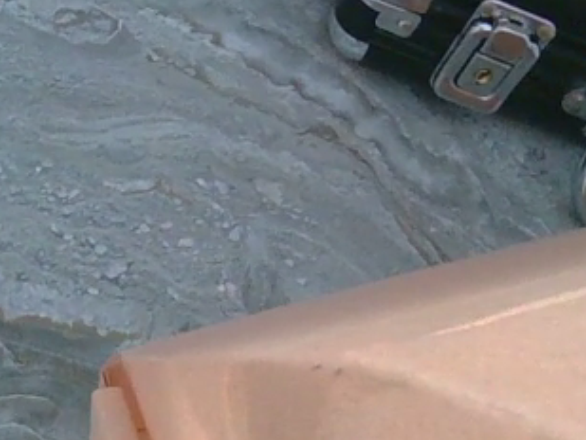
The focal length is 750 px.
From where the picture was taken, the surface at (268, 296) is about 0.217m away.
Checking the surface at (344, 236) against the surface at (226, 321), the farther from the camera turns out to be the surface at (344, 236).
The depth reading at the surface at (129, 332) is 0.197m.
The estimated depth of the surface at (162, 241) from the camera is 0.216m.
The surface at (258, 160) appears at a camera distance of 0.243m.
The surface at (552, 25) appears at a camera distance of 0.243m.
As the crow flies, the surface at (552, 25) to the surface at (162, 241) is 0.141m.
